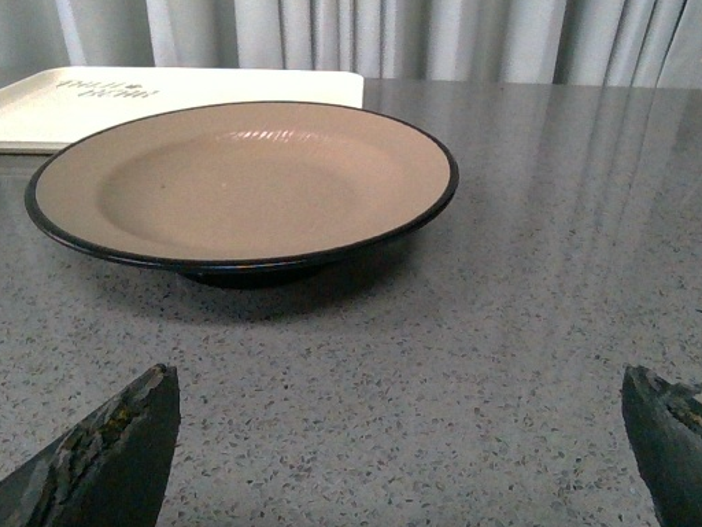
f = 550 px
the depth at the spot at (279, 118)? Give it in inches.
15.0 in
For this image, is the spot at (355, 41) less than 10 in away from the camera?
No
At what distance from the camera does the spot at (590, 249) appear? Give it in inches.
12.7 in
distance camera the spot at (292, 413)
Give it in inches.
8.2 in
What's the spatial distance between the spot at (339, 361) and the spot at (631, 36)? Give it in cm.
62.3 cm
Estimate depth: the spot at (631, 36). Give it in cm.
65.1 cm
